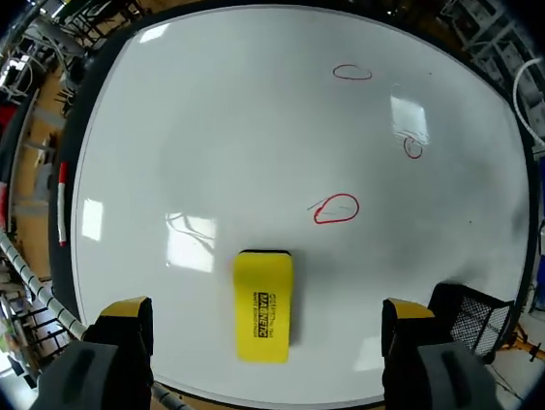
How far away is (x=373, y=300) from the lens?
6.93 inches

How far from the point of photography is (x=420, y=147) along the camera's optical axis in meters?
0.183

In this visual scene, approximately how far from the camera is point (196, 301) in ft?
0.604

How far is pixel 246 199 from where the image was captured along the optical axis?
18.9cm

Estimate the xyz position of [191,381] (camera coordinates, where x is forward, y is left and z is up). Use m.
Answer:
(0.177, 0.106, -0.231)

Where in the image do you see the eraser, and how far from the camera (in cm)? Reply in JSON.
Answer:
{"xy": [262, 304], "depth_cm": 15.4}

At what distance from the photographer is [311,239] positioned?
18.3 centimetres

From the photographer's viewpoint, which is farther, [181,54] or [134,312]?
[181,54]

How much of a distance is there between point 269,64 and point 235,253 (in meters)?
0.212

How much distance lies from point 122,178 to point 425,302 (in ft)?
1.295

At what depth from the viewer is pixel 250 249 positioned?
0.185 meters

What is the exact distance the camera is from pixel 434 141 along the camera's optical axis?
0.182 meters

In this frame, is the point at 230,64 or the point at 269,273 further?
the point at 230,64

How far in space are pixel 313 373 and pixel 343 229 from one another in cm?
17.2

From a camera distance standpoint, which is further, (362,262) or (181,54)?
(181,54)

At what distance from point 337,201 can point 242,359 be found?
0.175 m

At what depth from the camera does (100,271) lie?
0.628 feet

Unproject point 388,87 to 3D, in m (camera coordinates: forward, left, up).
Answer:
(0.189, -0.142, 0.144)

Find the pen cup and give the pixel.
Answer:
(467, 311)
